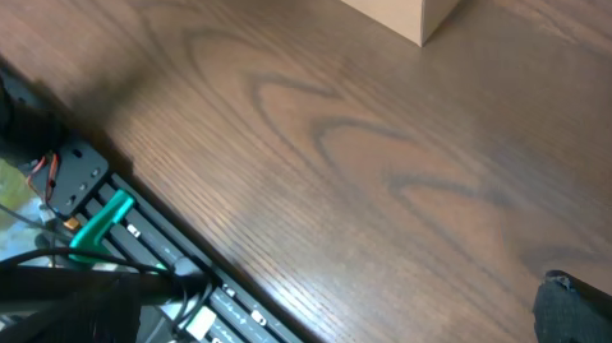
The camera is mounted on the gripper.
Input: Under 60 cm from the camera, point <233, 144>? (Y/N)
Output: Y
Input: Find the distance between point <102, 182> and the camera. Use centimetres.
Output: Somewhere near 44.4 cm.
Input: the depth at point <150, 198>? Use centimetres.
Output: About 45.3 cm.
